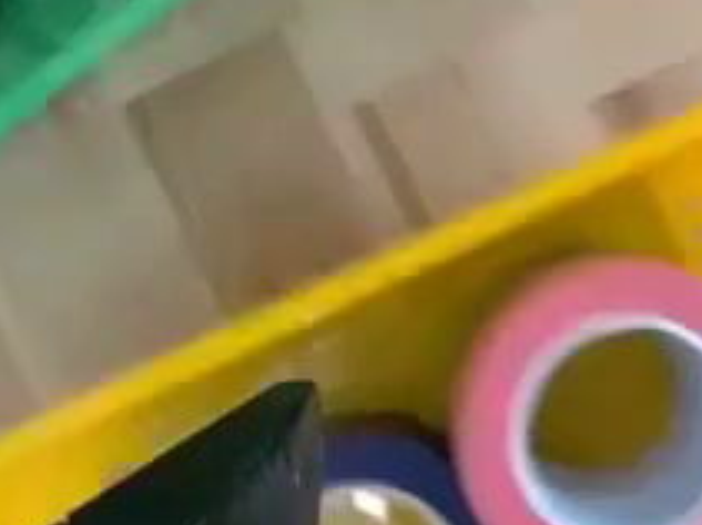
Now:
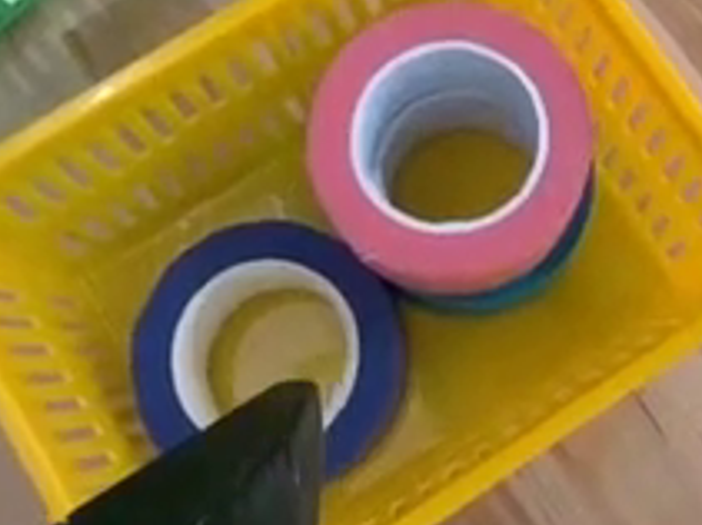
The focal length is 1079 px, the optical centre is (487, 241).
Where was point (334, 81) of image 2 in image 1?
[499, 347]
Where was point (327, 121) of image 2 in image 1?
[488, 396]
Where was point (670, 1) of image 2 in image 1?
out of view
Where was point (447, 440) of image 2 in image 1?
out of view
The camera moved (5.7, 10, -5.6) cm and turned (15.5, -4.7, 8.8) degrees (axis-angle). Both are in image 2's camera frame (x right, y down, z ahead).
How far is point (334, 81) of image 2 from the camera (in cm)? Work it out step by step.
Match in image 1: (499, 347)
Lens distortion: small
With the camera's turn undone = (499, 347) rotated by (-15.5, 4.7, -8.8) degrees = (633, 647)
Shift in y = 647 - 81 = 566 px
Pixels from centre = 647 - 241 = 406 px
Depth = (focal length × move down - pixels from centre × move ahead) / shift = (1079 × 10 - 406 × (-5.6)) / 566 = (10790 - (-2273.6)) / 566 = 13063.6 / 566 = 23.1 cm
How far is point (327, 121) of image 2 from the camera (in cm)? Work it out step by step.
Match in image 1: (488, 396)
Lens distortion: small
With the camera's turn undone = (488, 396) rotated by (-15.5, 4.7, -8.8) degrees = (630, 705)
Shift in y = 705 - 121 = 584 px
Pixels from centre = 705 - 241 = 464 px
Depth = (focal length × move down - pixels from centre × move ahead) / shift = (1079 × 10 - 464 × (-5.6)) / 584 = (10790 - (-2598.4)) / 584 = 13388.4 / 584 = 22.9 cm
